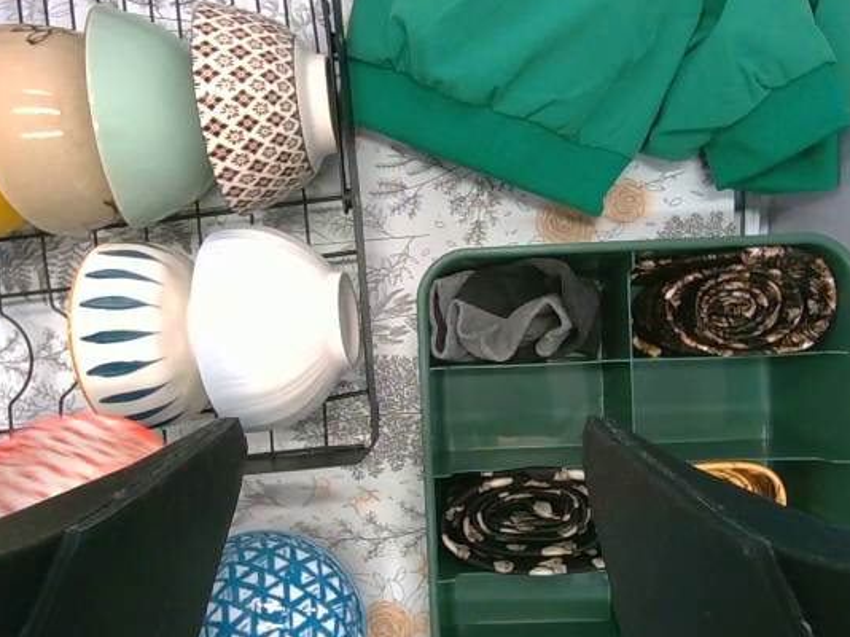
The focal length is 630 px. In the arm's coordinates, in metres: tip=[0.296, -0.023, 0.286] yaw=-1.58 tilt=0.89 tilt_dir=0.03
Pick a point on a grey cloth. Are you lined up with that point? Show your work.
Grey cloth: at (518, 311)
Where the gripper would land, going straight down: (431, 392)
Offset right in the image: about 0.050 m
Offset up in the image: about 0.046 m
Image right, in the arm's axes = (cos(yaw), sin(yaw)) = (cos(-1.58), sin(-1.58)) = (-0.009, -1.000)
Image up, in the arm's axes = (-sin(yaw), cos(yaw)) = (1.000, -0.009)
Move = offset right * image right + offset up * image up = 0.050 * (-0.009, -1.000) + 0.046 * (1.000, -0.009) = (0.046, -0.050) m
New position = tip + move = (0.296, -0.023) + (0.046, -0.050) = (0.342, -0.073) m
Length of the move = sqrt(0.046^2 + (-0.050)^2) = 0.068 m
Lined up (within 0.02 m)? 0.068 >= 0.02, so no
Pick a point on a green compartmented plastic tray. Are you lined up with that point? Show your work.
Green compartmented plastic tray: at (779, 411)
Where the gripper would land, going straight down: (431, 392)
Offset right in the image: about 0.222 m
Offset up in the image: about -0.014 m
Image right, in the arm's axes = (cos(yaw), sin(yaw)) = (cos(-1.58), sin(-1.58)) = (-0.009, -1.000)
Image up, in the arm's axes = (-sin(yaw), cos(yaw)) = (1.000, -0.009)
Move = offset right * image right + offset up * image up = 0.222 * (-0.009, -1.000) + (-0.014) * (1.000, -0.009) = (-0.016, -0.222) m
New position = tip + move = (0.296, -0.023) + (-0.016, -0.222) = (0.280, -0.245) m
Length of the move = sqrt((-0.016)^2 + (-0.222)^2) = 0.223 m
Lined up (within 0.02 m)? 0.223 >= 0.02, so no
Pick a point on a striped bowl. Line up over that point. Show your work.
Striped bowl: at (136, 367)
Where the gripper would land, going straight down: (431, 392)
Offset right in the image: about -0.149 m
Offset up in the image: about 0.014 m
Image right, in the arm's axes = (cos(yaw), sin(yaw)) = (cos(-1.58), sin(-1.58)) = (-0.009, -1.000)
Image up, in the arm's axes = (-sin(yaw), cos(yaw)) = (1.000, -0.009)
Move = offset right * image right + offset up * image up = -0.149 * (-0.009, -1.000) + 0.014 * (1.000, -0.009) = (0.015, 0.149) m
New position = tip + move = (0.296, -0.023) + (0.015, 0.149) = (0.311, 0.126) m
Length of the move = sqrt(0.015^2 + 0.149^2) = 0.150 m
Lined up already (within 0.02 m)? 0.150 >= 0.02, so no
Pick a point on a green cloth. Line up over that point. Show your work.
Green cloth: at (532, 74)
Where the gripper would land, going straight down: (431, 392)
Offset right in the image: about 0.057 m
Offset up in the image: about 0.185 m
Image right, in the arm's axes = (cos(yaw), sin(yaw)) = (cos(-1.58), sin(-1.58)) = (-0.009, -1.000)
Image up, in the arm's axes = (-sin(yaw), cos(yaw)) = (1.000, -0.009)
Move = offset right * image right + offset up * image up = 0.057 * (-0.009, -1.000) + 0.185 * (1.000, -0.009) = (0.184, -0.059) m
New position = tip + move = (0.296, -0.023) + (0.184, -0.059) = (0.480, -0.082) m
Length of the move = sqrt(0.184^2 + (-0.059)^2) = 0.193 m
Lined up already (within 0.02 m)? 0.193 >= 0.02, so no
